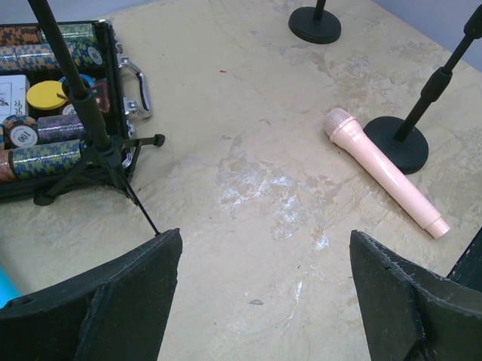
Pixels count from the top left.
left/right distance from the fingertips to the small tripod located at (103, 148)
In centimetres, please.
left: 16.9 centimetres
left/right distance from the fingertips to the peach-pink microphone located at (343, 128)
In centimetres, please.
right: 9.6 centimetres
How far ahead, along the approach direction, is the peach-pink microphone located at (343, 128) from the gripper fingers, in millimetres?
292 millimetres
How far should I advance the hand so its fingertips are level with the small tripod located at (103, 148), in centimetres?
15.8 centimetres
